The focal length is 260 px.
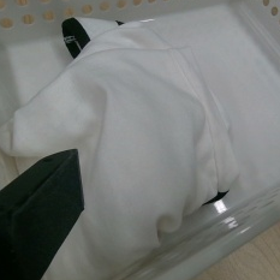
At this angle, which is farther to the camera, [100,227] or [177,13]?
[177,13]

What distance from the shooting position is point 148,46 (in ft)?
0.604

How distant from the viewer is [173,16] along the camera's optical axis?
0.260 meters

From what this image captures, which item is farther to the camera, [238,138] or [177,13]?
[177,13]

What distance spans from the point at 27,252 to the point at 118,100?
9.0cm

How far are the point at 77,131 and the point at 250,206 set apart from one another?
0.388ft

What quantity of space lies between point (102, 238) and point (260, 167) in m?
0.140

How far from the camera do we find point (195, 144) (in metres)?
0.154

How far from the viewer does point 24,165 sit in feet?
0.566

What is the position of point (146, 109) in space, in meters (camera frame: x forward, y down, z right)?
(0.141, -0.016, 0.004)

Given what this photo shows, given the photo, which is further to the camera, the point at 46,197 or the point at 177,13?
the point at 177,13

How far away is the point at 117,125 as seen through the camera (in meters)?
0.133

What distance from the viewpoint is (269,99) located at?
230 millimetres

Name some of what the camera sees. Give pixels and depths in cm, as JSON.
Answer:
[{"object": "garment", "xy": [132, 133], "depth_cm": 13.1}]

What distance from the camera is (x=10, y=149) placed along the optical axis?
0.527 ft

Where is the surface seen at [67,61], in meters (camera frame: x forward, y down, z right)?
(0.222, -0.064, -0.057)

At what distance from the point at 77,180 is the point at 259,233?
0.071 m

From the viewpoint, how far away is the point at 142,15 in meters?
0.247
